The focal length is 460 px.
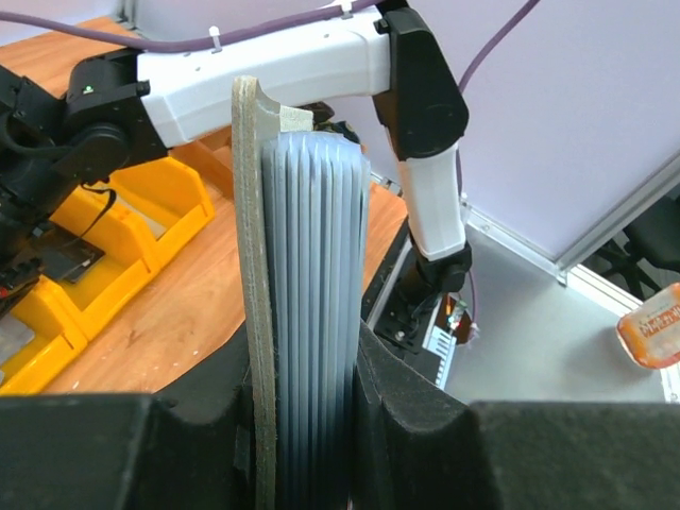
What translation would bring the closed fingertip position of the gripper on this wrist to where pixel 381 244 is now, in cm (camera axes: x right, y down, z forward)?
(7.6, -3.7, 61.0)

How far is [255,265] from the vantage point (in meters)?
0.076

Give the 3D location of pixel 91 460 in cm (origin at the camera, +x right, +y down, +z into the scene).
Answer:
(-1.8, 1.5, 3.2)

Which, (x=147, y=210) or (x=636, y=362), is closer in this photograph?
(x=147, y=210)

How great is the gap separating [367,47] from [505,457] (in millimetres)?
330

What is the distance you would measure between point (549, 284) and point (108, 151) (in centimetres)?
79.9

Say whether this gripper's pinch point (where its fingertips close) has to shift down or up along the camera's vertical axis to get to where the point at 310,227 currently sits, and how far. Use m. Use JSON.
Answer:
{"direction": "up", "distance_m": 0.025}

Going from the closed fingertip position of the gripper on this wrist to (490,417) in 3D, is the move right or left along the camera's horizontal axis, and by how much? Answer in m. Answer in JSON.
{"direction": "right", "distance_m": 0.020}

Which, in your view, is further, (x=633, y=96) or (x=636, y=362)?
(x=636, y=362)

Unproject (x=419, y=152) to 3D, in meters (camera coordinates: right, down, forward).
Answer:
(0.067, -0.087, 0.395)

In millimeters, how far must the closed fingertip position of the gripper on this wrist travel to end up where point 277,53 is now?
232

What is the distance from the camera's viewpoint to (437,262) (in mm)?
579

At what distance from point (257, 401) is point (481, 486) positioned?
0.184 ft

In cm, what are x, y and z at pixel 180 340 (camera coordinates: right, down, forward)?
(-18.4, 9.8, 51.7)

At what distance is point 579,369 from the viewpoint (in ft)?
2.479

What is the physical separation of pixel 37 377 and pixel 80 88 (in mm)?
266

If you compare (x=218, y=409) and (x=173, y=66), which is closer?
(x=218, y=409)

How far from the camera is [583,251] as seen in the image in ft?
2.878

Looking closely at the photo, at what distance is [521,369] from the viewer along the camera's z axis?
70.4 cm

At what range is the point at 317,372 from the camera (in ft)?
0.275

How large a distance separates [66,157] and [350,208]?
0.996 ft

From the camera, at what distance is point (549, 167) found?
32.19 inches

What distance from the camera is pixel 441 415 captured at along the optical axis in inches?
2.66

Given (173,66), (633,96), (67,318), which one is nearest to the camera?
(173,66)

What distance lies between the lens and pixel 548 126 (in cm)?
78.0

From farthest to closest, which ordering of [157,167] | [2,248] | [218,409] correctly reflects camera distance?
[157,167] > [2,248] > [218,409]

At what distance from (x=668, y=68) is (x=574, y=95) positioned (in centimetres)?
11.9
